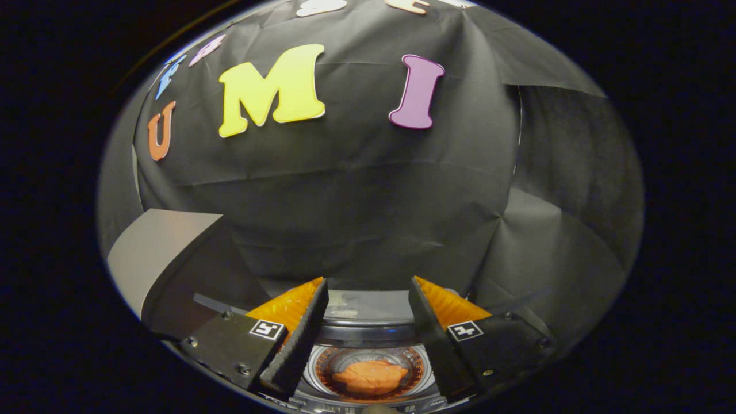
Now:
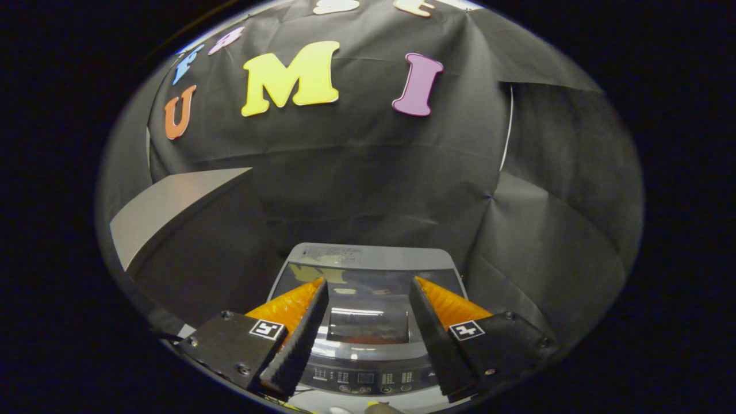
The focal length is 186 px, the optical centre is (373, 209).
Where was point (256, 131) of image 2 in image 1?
[237, 153]
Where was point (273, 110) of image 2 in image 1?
[253, 129]
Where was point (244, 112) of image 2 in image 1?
[221, 133]
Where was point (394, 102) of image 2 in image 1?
[391, 114]
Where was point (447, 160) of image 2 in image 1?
[452, 178]
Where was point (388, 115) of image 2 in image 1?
[384, 129]
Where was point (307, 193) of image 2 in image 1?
[300, 220]
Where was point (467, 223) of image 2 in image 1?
[475, 245]
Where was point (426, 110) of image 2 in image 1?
[428, 122]
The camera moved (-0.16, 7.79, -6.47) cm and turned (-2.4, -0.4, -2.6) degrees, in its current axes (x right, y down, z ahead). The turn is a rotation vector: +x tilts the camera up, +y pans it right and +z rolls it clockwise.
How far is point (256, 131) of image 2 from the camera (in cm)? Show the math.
Same point in image 1: (237, 153)
Lens distortion: too large to triangulate
Estimated depth ≈ 50.0 cm
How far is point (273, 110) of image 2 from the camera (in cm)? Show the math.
Same point in image 1: (253, 129)
Lens distortion: too large to triangulate
Estimated depth ≈ 46.6 cm
